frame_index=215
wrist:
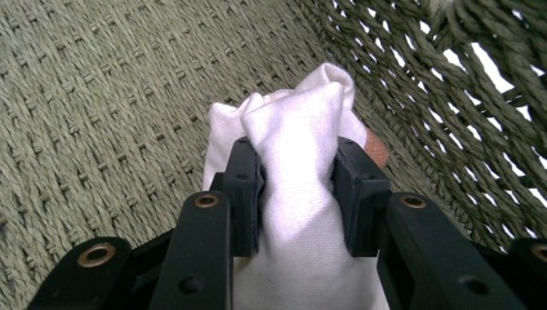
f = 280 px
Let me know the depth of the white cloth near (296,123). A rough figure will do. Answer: Its depth is about 9 cm.
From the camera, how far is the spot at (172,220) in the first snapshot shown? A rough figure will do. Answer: That's 14 cm.
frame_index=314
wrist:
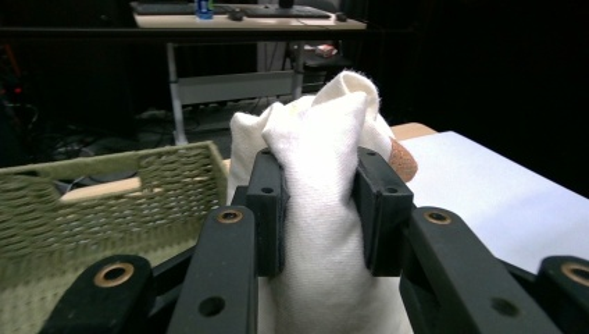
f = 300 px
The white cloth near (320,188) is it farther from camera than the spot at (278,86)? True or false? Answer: false
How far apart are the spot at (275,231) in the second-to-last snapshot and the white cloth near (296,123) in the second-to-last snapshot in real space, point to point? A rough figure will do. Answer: About 4 cm apart.
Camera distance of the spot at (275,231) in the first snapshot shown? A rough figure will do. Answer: Its depth is about 9 cm.
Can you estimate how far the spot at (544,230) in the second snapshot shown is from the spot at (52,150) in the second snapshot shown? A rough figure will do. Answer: Approximately 203 cm.
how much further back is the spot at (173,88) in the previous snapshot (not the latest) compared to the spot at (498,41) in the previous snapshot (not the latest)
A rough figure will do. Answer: Something like 7 cm.
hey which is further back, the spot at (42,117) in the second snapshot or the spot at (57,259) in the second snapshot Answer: The spot at (42,117) in the second snapshot is the farther one.
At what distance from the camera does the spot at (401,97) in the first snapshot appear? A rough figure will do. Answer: The camera is 13 cm from the spot at (401,97) in the first snapshot.
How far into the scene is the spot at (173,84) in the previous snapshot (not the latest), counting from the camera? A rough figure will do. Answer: About 15 cm from the camera.
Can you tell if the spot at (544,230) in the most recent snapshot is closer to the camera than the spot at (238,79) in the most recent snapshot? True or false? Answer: true
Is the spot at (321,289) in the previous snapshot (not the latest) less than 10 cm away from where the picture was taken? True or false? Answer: true
